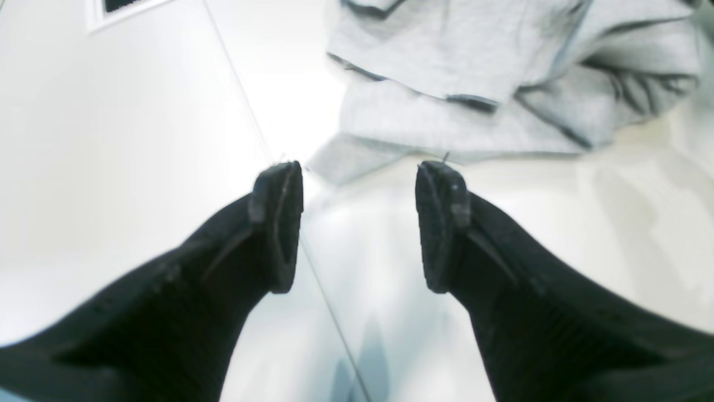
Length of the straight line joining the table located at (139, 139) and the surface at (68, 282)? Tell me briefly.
Just about 0.118 m.

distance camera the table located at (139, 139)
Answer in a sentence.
It's 0.250 m away.

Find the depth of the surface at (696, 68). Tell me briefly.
Depth: 0.201 m.

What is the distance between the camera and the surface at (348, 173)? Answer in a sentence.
Its depth is about 0.234 m.

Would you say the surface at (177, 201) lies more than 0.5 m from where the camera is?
nope

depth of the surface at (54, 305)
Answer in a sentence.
I'd estimate 0.207 m.

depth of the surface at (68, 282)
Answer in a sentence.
I'd say 0.212 m.

